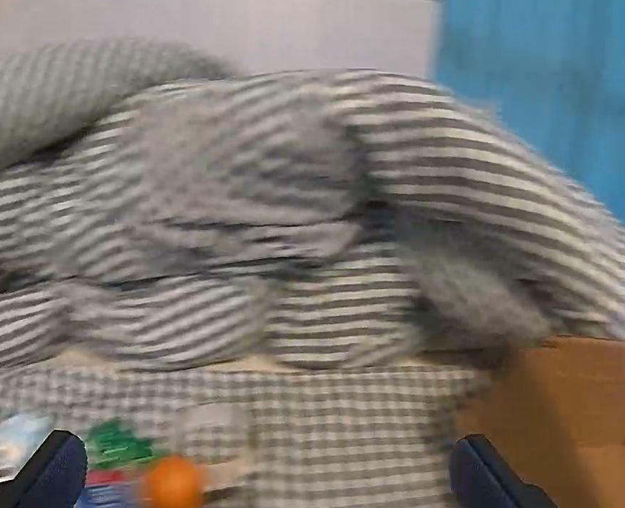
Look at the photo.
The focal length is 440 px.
[request] Which is farther out, the spot at pixel (605, 483) or the spot at pixel (1, 12)?
[reply] the spot at pixel (1, 12)
[request] depth of the spot at pixel (141, 491)
Give it in cm.
[reply] about 29.8 cm
[request] Distance of the spot at pixel (457, 318) relative to the spot at pixel (1, 12)? Give it in cm.
[reply] about 139.7 cm
[request] What is the depth value of the spot at pixel (457, 318)? Give it in cm.
[reply] about 46.0 cm
[request] I'd like the distance from the camera to the spot at pixel (121, 379). Give it in cm.
[reply] about 46.2 cm
[request] Which is more close to camera, the spot at pixel (566, 478) or the spot at pixel (370, 502)?
[reply] the spot at pixel (566, 478)
[request] Estimate the real-world distance between the spot at pixel (370, 502) and the spot at pixel (605, 483). Give it in cm.
[reply] about 28.0 cm
[request] The spot at pixel (121, 379) and the spot at pixel (566, 478): distance? Give it in cm.
[reply] about 45.8 cm
